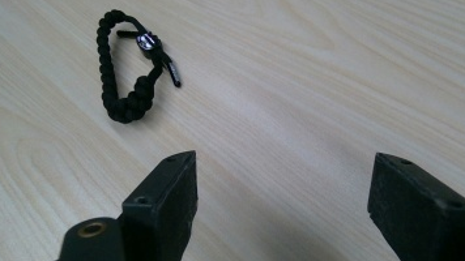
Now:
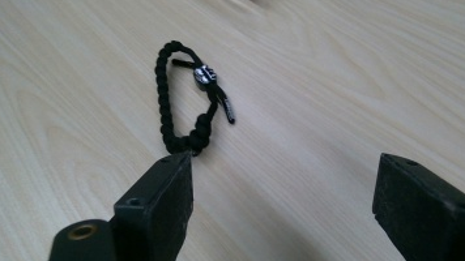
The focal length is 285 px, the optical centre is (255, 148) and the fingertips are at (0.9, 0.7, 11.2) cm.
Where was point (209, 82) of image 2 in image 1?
[153, 48]
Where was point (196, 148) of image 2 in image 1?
[138, 110]
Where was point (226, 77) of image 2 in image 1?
[172, 43]
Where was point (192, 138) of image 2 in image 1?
[132, 100]
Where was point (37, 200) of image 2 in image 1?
out of view
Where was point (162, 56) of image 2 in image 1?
[102, 26]
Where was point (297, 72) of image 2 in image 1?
[244, 32]
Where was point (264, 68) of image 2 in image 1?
[211, 31]
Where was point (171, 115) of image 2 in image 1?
[116, 84]
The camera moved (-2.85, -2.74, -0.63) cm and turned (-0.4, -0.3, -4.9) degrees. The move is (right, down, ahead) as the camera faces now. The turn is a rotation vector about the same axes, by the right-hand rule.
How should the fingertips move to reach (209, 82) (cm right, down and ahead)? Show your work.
Same point in image 1: (153, 48)
Lens distortion: small
Corrected for the turn = (153, 48) rotated by (0.4, 0.3, 4.9) degrees = (163, 38)
Shift in x = 163 - 209 = -46 px
Pixels from centre = 163 - 255 = -92 px
Depth = (focal length * move right - pixels from centre * move ahead) / shift = (285 * (-2.85) - (-92) * (-0.63)) / (-46) = (-812.25 - 57.96) / (-46) = -870.21 / (-46) = 18.9 cm
Right of the camera = (x - centre x) * depth / focal length = (209 - 255) * 18.9 / 285 = -3.1 cm
Down from the camera = (y - centre y) * depth / focal length = (82 - 148) * 18.9 / 285 = -4.4 cm
From the fingertips = (right, down, depth) - fingertips = (-3.1, -4.4, 18.9) - (0.9, 0.7, 11.2) = (-4.0, -5.1, 7.7) cm
If I closed now, would that point be between the fingertips? no
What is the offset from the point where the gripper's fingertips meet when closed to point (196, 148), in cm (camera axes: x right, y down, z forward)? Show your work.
Same point in image 1: (138, 110)
Lens distortion: small
Corrected for the turn = (138, 110) rotated by (0.4, 0.3, 4.9) degrees = (143, 98)
Shift in x = 143 - 196 = -53 px
Pixels from centre = 143 - 255 = -112 px
Depth = (focal length * move right - pixels from centre * move ahead) / shift = (285 * (-2.85) - (-112) * (-0.63)) / (-53) = (-812.25 - 70.56) / (-53) = -882.81 / (-53) = 16.7 cm
Right of the camera = (x - centre x) * depth / focal length = (196 - 255) * 16.7 / 285 = -3.5 cm
Down from the camera = (y - centre y) * depth / focal length = (148 - 148) * 16.7 / 285 = 0.0 cm
From the fingertips = (right, down, depth) - fingertips = (-3.5, 0.0, 16.7) - (0.9, 0.7, 11.2) = (-4.4, -0.7, 5.5) cm
If I closed now, would that point be between the fingertips? no
